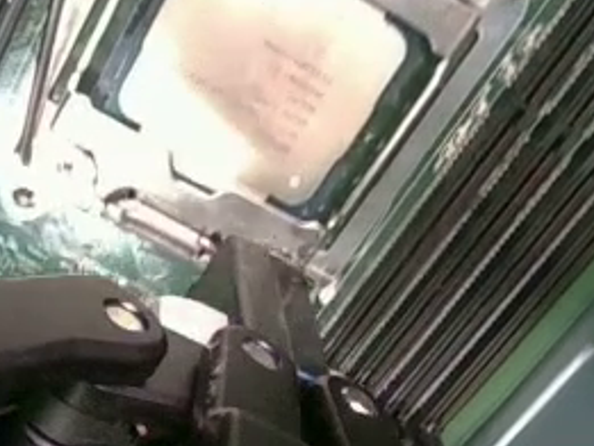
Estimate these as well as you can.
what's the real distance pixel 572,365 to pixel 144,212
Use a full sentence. The Euclidean distance from pixel 572,365 to pixel 144,212 measures 10.0 cm.
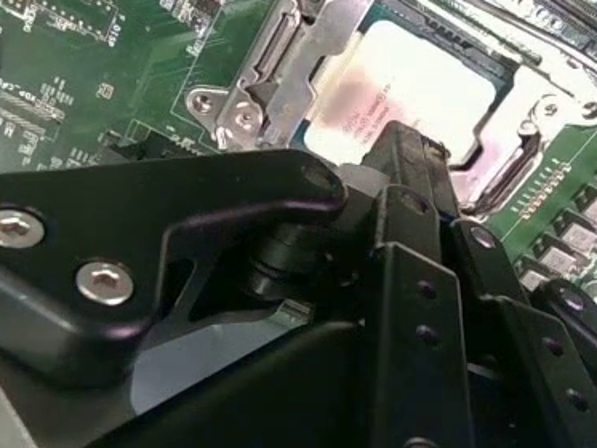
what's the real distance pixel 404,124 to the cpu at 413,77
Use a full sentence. The Euclidean distance from pixel 404,124 to the cpu at 413,77 measures 1.3 cm.
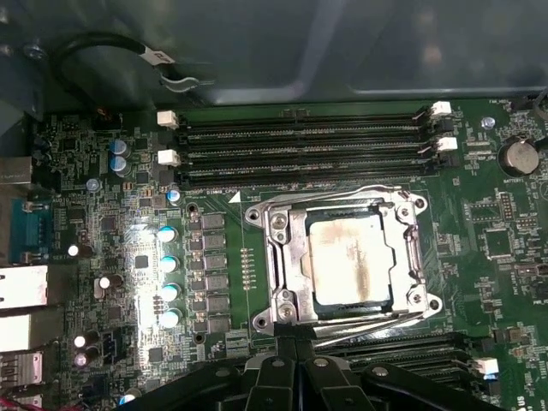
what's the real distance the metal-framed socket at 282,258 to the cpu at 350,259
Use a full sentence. The Euclidean distance from the metal-framed socket at 282,258 to the cpu at 350,259 measures 3.6 cm.
